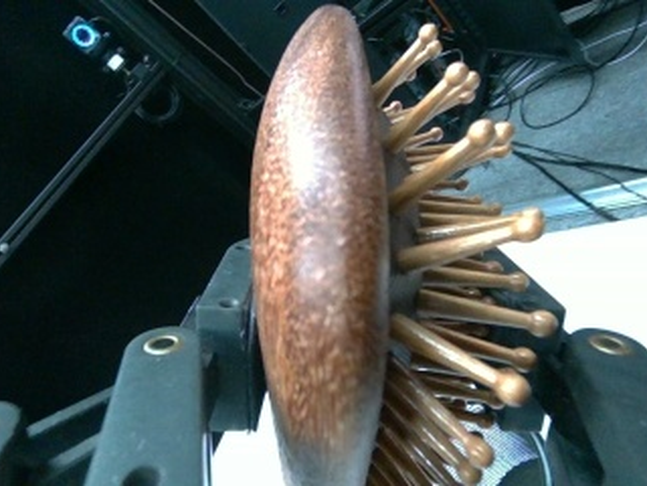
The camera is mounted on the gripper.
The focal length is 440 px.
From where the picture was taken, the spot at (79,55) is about 120.1 cm away.
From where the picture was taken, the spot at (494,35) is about 169.1 cm away.
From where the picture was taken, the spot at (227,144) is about 152.0 cm away.
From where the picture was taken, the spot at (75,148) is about 115.6 cm away.
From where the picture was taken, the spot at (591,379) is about 6.5 cm away.
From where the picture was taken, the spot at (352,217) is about 6.0 cm away.
